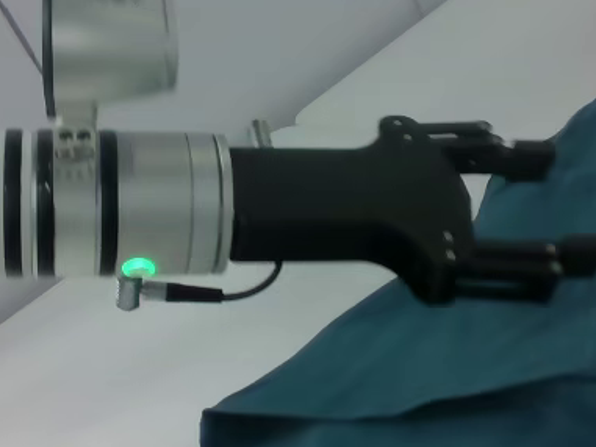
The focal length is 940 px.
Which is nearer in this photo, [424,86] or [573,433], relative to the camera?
[573,433]

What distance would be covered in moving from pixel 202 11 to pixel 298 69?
118 millimetres

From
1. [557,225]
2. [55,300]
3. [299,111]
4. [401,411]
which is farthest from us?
[299,111]

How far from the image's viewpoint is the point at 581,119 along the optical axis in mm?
635

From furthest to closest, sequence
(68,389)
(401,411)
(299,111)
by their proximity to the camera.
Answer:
(299,111) > (68,389) > (401,411)

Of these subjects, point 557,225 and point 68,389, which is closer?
point 557,225

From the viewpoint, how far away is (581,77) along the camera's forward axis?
2.298 feet

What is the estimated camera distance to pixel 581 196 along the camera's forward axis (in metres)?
0.558

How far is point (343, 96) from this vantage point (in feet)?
2.974

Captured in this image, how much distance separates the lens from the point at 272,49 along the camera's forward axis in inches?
36.30

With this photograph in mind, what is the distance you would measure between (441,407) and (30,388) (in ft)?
1.120

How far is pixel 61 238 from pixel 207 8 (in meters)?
0.552

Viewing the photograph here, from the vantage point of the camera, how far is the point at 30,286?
832 mm

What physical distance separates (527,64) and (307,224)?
436 mm

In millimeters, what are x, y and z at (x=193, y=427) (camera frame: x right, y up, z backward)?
(-60, -116, -541)

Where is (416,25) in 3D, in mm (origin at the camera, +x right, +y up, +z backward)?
(123, 205, -986)

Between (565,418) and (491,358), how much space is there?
0.201 ft

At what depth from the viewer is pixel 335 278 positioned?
0.611 meters

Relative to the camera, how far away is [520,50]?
80.0 centimetres

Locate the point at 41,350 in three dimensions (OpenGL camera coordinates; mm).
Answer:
(-197, -98, -724)

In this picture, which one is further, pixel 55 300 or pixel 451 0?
pixel 451 0

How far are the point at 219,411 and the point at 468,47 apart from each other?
470 millimetres

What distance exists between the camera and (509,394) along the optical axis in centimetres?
44.3
